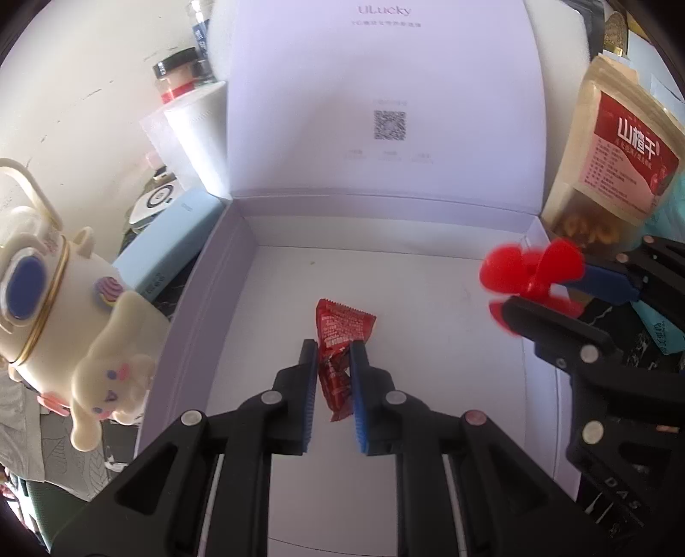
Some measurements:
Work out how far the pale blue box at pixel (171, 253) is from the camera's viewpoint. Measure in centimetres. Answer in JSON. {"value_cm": 19.3}
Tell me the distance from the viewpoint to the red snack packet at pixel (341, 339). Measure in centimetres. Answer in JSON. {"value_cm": 11.6}
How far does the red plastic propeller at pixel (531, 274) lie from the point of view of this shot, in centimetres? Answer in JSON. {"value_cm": 9.2}
